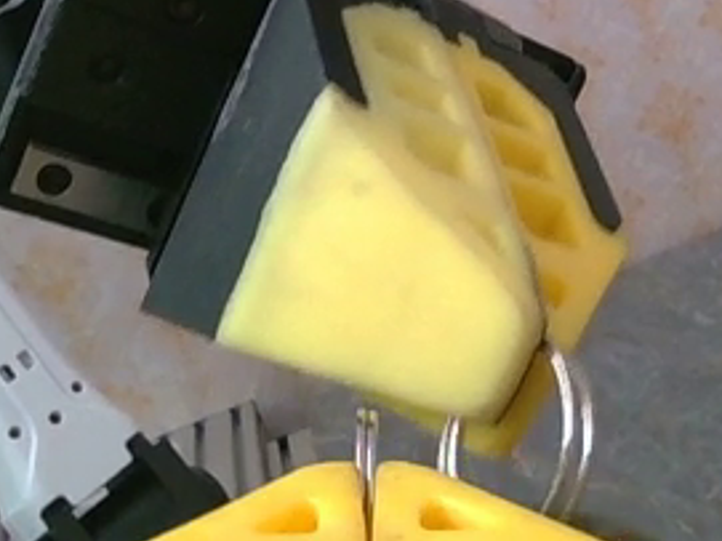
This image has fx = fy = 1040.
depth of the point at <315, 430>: 78.6 cm
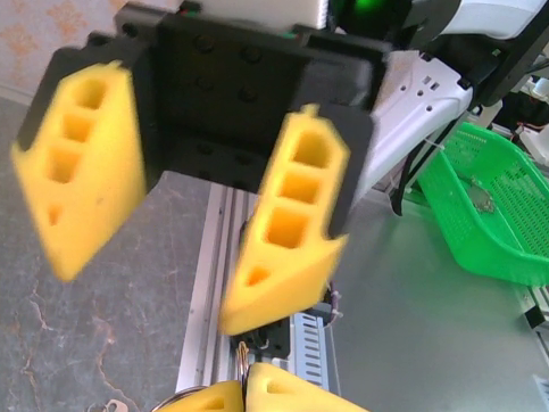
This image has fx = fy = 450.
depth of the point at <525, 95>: 131.4 cm
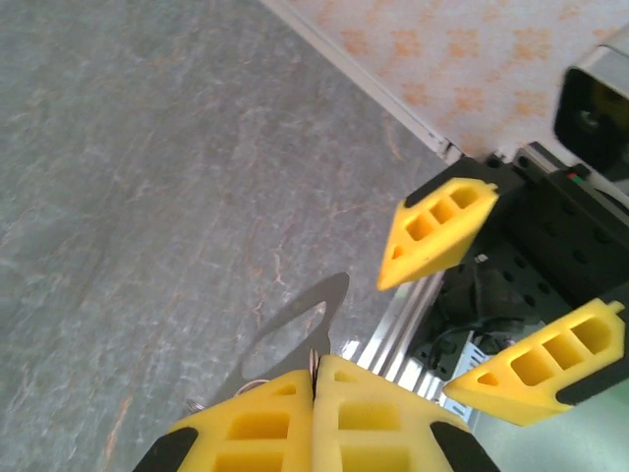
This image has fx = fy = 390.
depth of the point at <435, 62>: 63.3 cm
